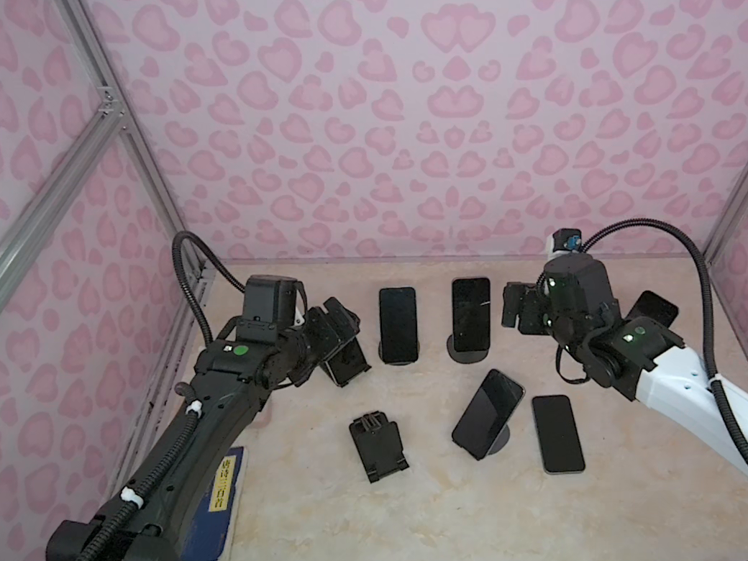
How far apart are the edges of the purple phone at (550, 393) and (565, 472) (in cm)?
14.3
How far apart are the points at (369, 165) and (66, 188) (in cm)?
51.7
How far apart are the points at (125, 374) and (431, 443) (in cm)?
58.4
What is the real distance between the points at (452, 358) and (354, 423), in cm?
23.3
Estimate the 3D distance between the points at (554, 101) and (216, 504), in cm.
90.5
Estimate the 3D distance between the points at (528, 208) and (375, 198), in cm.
33.2
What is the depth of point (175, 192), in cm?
110.9
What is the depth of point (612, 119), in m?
1.011
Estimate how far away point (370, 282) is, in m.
1.198
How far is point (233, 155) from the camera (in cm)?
104.9
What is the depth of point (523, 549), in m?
0.836
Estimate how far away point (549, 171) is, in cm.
109.6
